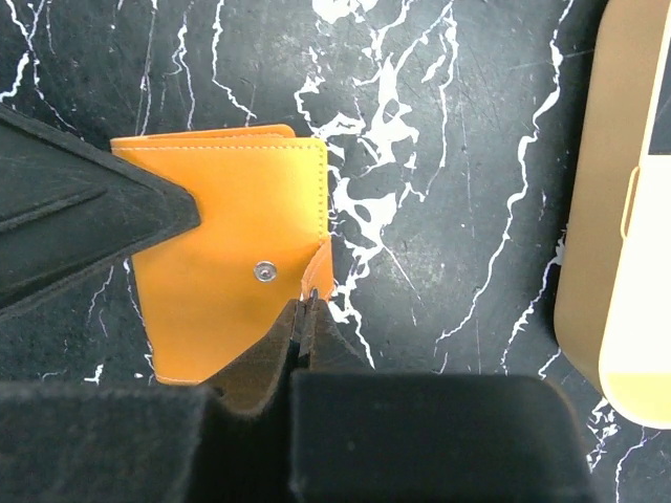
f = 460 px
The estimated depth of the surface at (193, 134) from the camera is seven inches.
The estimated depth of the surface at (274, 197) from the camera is seven inches.
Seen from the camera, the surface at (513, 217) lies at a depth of eight inches.
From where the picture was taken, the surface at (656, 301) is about eight inches away.
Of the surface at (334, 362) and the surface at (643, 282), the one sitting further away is the surface at (643, 282).
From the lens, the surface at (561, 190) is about eight inches away.
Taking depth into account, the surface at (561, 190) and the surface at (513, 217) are one inch apart.
